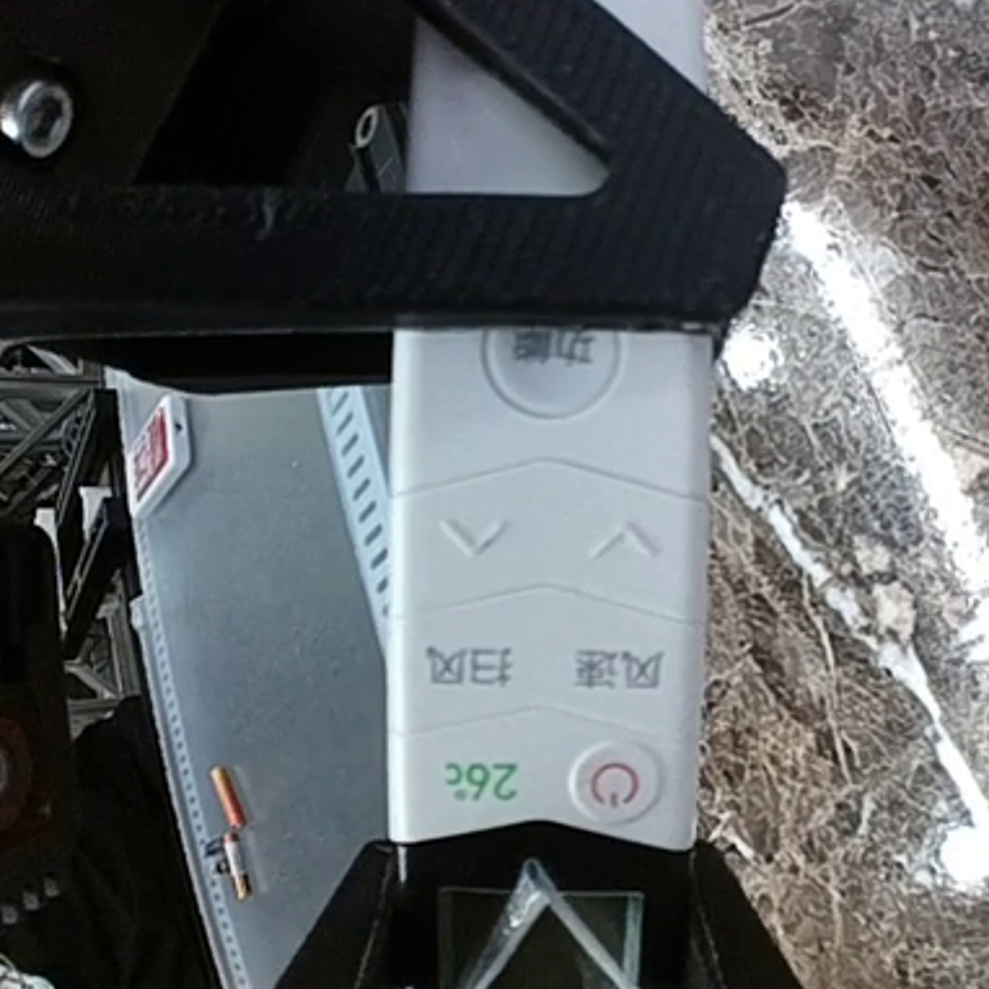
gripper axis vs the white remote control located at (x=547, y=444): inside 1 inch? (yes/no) no
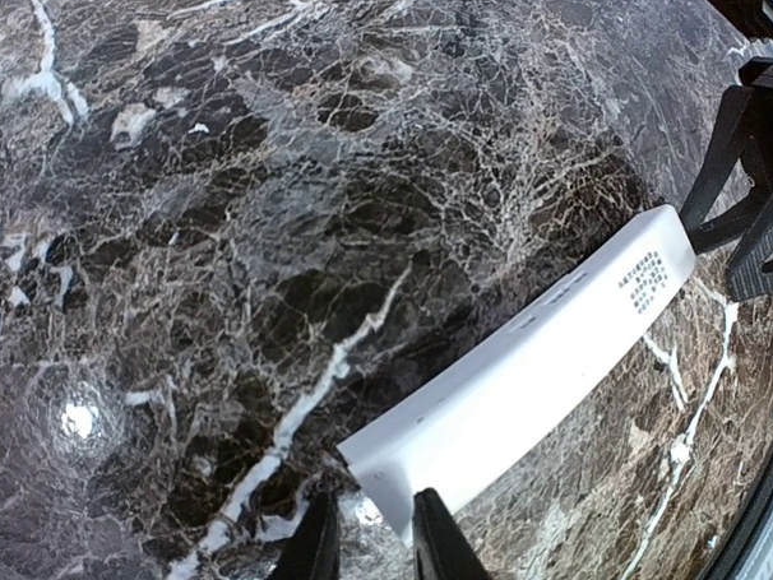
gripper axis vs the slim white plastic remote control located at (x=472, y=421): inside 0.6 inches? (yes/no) no
